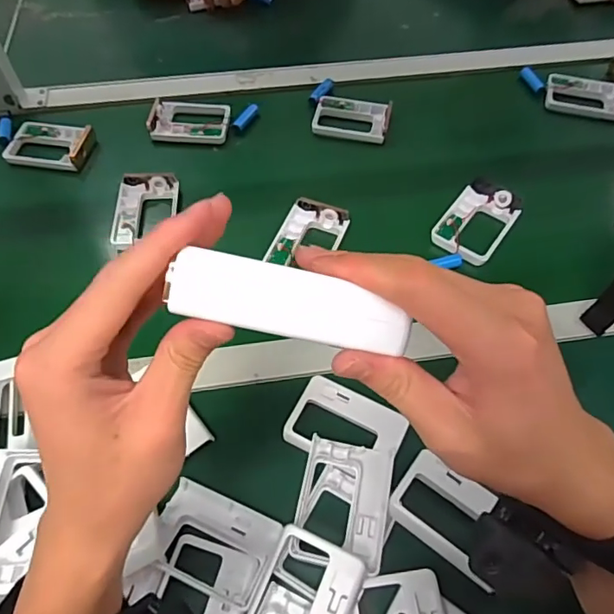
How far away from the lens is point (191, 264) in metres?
0.190

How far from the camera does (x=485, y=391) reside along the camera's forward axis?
7.31 inches

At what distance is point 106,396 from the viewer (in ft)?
0.625

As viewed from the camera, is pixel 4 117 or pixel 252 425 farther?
pixel 4 117

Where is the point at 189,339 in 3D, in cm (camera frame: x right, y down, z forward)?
(-4.5, 1.2, 19.5)

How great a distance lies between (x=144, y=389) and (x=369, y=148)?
55.0cm

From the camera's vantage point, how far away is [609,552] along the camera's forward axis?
0.236 m

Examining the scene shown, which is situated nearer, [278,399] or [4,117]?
[278,399]

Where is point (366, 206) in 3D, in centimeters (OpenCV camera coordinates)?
(7.8, -13.3, 67.7)

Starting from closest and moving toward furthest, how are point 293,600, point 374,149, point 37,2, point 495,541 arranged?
point 495,541
point 293,600
point 374,149
point 37,2

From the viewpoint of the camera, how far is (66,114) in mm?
687

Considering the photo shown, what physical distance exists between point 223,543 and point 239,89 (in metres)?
0.604

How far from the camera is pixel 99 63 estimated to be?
0.806 meters

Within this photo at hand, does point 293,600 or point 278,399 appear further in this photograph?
point 278,399

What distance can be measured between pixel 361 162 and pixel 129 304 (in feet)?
1.763

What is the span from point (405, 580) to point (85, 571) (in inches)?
9.48

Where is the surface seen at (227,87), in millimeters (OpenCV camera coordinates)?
(-115, -316, 738)

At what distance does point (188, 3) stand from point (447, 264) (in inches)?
25.02

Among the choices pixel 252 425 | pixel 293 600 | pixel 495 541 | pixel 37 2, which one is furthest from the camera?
pixel 37 2

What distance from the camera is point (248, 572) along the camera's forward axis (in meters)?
0.379

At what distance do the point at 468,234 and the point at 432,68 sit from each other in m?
0.322

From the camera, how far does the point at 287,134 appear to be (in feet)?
2.231

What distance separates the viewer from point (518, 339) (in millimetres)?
176
